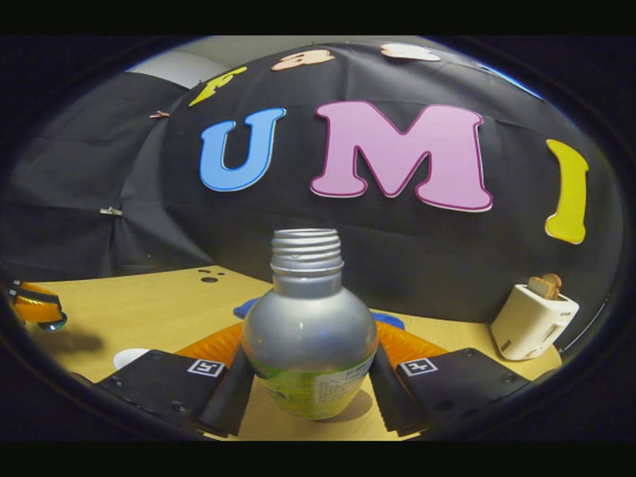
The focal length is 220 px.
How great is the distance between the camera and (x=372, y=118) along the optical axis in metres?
0.450

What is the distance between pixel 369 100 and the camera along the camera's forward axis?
45.0cm

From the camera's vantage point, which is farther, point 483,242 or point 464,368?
point 483,242

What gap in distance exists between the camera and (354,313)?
93mm

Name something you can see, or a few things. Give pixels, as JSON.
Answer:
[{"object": "white toaster", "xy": [531, 321]}]

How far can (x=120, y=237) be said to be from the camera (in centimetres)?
59.9

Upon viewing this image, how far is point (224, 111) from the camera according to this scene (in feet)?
2.044

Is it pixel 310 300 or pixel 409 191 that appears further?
pixel 409 191

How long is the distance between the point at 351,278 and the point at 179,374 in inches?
19.72

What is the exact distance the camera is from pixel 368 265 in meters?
0.510

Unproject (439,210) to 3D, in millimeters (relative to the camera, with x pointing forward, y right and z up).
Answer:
(423, 266, 76)

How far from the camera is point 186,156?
27.82 inches

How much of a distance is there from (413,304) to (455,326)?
0.423 ft

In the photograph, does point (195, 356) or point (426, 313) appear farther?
point (426, 313)

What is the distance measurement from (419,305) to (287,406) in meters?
0.467

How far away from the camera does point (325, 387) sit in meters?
0.079

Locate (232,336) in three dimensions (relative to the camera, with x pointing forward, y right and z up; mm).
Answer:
(108, -50, -65)

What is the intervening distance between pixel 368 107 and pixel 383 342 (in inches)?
22.46
